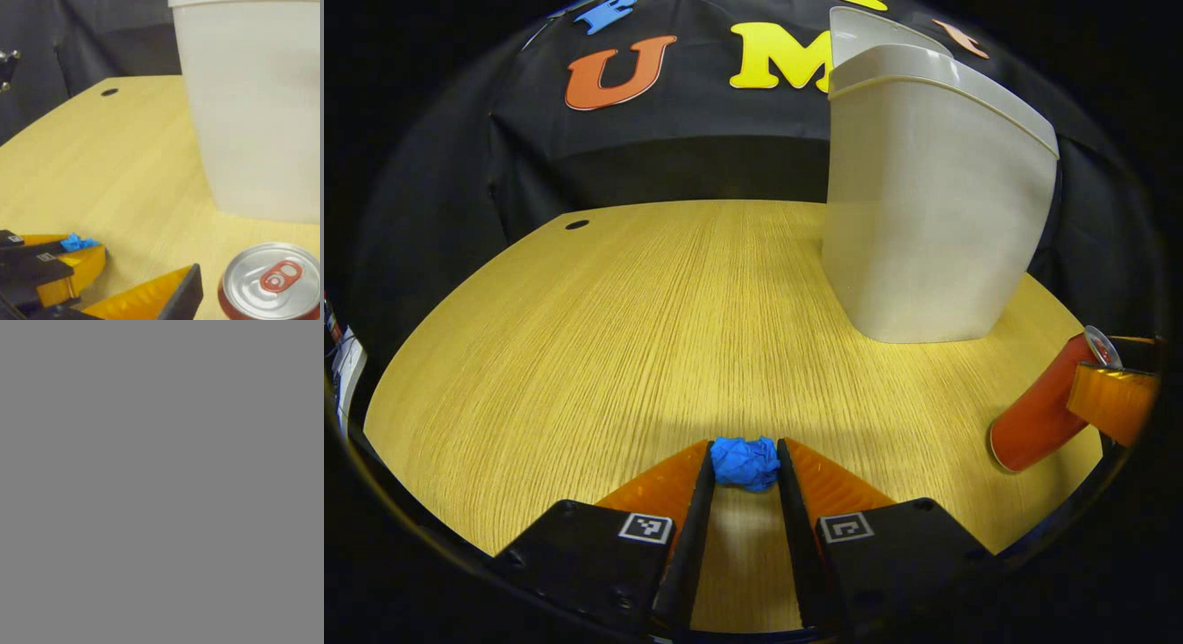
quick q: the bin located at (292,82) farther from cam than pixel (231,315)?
yes
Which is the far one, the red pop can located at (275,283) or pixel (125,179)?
pixel (125,179)
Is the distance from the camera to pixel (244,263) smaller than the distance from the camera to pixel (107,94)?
yes
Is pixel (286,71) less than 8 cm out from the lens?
no
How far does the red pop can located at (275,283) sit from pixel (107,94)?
about 72.2 cm
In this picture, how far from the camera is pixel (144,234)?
about 27.9 cm
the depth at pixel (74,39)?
about 92.3 cm
